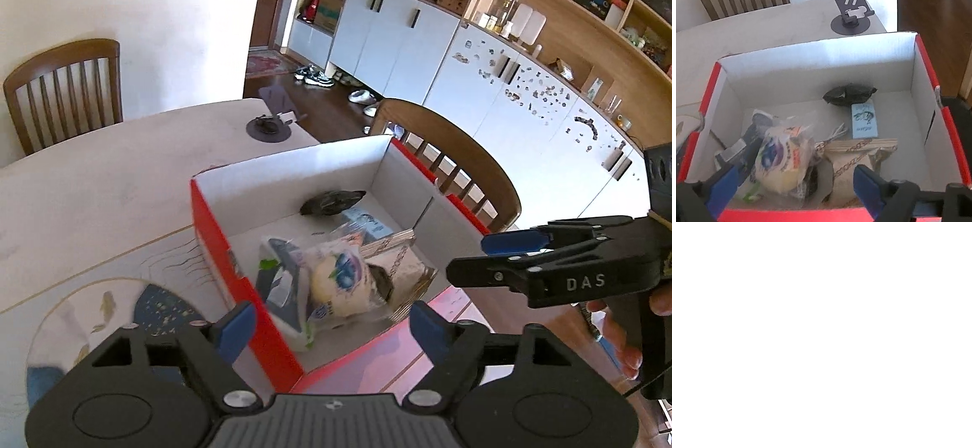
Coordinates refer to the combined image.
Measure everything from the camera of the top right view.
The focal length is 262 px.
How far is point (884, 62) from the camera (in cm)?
34.4
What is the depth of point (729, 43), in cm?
58.7
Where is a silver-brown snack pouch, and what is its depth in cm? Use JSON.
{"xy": [858, 153], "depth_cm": 27.5}
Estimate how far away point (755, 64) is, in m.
0.364
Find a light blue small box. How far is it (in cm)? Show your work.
Position in the image: (863, 121)
Endpoints: (851, 119), (876, 118)
Size in pixels = sqrt((876 - 851)^2 + (119 - 118)^2) = 25 px
Actual size: about 3.1 cm
Depth = focal length * actual size / size in pixels = 262 * 3.1 / 25 = 32.5 cm
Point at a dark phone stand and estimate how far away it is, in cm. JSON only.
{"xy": [849, 12], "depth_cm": 46.7}
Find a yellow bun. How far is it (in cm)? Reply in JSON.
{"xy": [781, 159], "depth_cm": 26.3}
